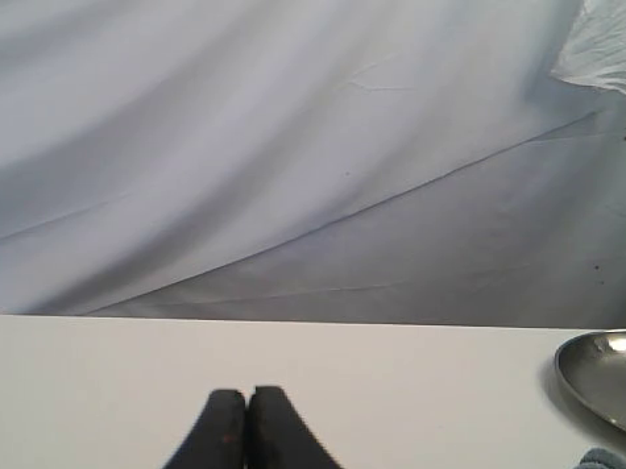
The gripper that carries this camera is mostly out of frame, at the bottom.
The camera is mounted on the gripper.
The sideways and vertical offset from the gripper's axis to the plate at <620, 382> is 0.246 m right and 0.138 m down.
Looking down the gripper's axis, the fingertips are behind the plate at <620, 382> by 0.280 m.
